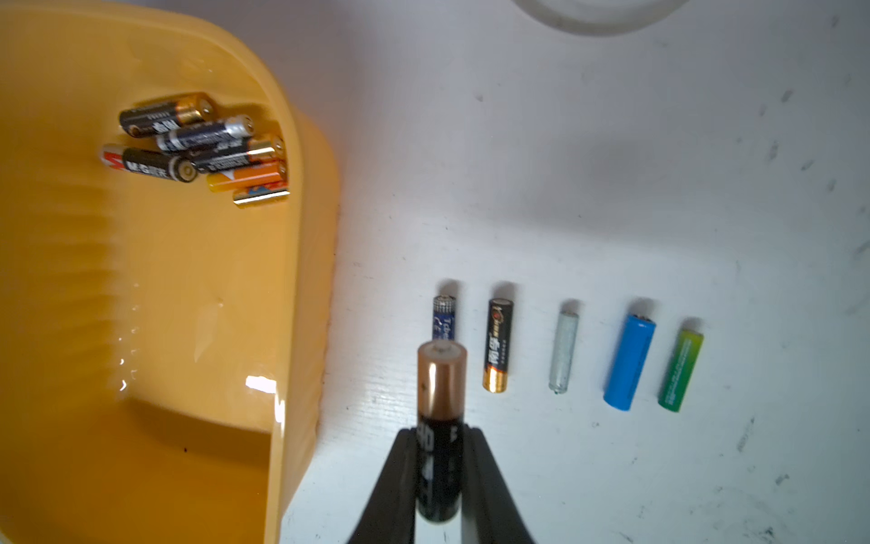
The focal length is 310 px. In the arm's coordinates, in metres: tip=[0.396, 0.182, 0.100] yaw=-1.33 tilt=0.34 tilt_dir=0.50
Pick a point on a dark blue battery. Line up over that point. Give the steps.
Dark blue battery: at (445, 303)
Spot straight below the gripper: (436, 444)
Error right in the picture ≈ -0.003 m
Error up in the picture ≈ 0.023 m
Picture right, in the arm's axes = (cos(yaw), sin(yaw)) = (cos(-1.33), sin(-1.33)) = (0.238, -0.971)
Picture up, in the arm's axes = (-sin(yaw), cos(yaw)) = (0.971, 0.238)
Move = error right × picture right + error up × picture up = -0.003 × (0.238, -0.971) + 0.023 × (0.971, 0.238) = (0.022, 0.008) m
Target = tip + move = (0.396, 0.182) + (0.022, 0.008) = (0.418, 0.190) m
Length of the move = √(0.022² + 0.008²) = 0.023 m
Lined up to begin with (within 0.02 m)? 0.023 ≥ 0.02, so no
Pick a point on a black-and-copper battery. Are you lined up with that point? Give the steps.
Black-and-copper battery: at (442, 356)
Spot straight below the gripper: (436, 444)
Error right in the picture ≈ 0.001 m
Error up in the picture ≈ 0.031 m
Picture right, in the arm's axes = (cos(yaw), sin(yaw)) = (cos(-1.33), sin(-1.33)) = (0.238, -0.971)
Picture up, in the arm's axes = (-sin(yaw), cos(yaw)) = (0.971, 0.238)
Move = error right × picture right + error up × picture up = 0.001 × (0.238, -0.971) + 0.031 × (0.971, 0.238) = (0.030, 0.006) m
Target = tip + move = (0.396, 0.182) + (0.030, 0.006) = (0.426, 0.188) m
Length of the move = √(0.030² + 0.006²) = 0.031 m
Lined up (within 0.02 m)? 0.031 ≥ 0.02, so no
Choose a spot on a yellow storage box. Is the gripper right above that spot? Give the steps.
Yellow storage box: at (164, 293)
Spot straight below the gripper: (436, 444)
Error right in the picture ≈ -0.180 m
Error up in the picture ≈ 0.022 m
Picture right, in the arm's axes = (cos(yaw), sin(yaw)) = (cos(-1.33), sin(-1.33)) = (0.238, -0.971)
Picture up, in the arm's axes = (-sin(yaw), cos(yaw)) = (0.971, 0.238)
Move = error right × picture right + error up × picture up = -0.180 × (0.238, -0.971) + 0.022 × (0.971, 0.238) = (-0.021, 0.180) m
Target = tip + move = (0.396, 0.182) + (-0.021, 0.180) = (0.375, 0.362) m
Length of the move = √((-0.021)² + 0.180²) = 0.181 m
Lined up (within 0.02 m)? 0.181 ≥ 0.02, so no
